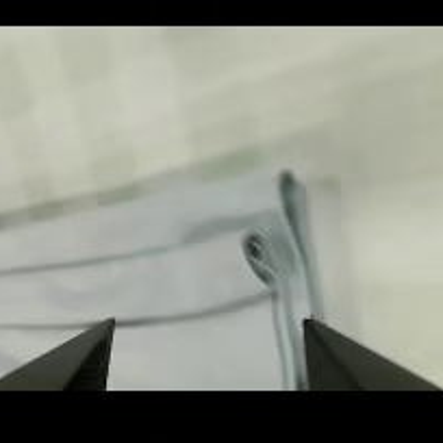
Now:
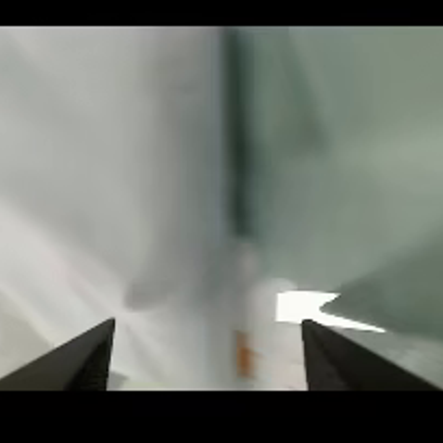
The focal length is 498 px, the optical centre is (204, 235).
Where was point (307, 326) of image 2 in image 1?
on the gripper
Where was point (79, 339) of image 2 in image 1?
on the gripper
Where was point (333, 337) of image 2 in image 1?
on the gripper
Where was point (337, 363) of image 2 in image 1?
on the gripper
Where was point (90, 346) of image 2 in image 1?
on the gripper
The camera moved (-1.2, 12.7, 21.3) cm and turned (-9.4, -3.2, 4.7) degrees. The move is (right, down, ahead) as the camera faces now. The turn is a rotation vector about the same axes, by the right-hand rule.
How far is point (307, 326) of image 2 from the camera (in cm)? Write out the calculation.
Match in image 1: it moves with the camera, so can't triangulate
Estimated depth ≈ 18.8 cm
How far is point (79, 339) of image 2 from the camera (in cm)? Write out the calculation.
Match in image 1: it moves with the camera, so can't triangulate
Estimated depth ≈ 17.0 cm
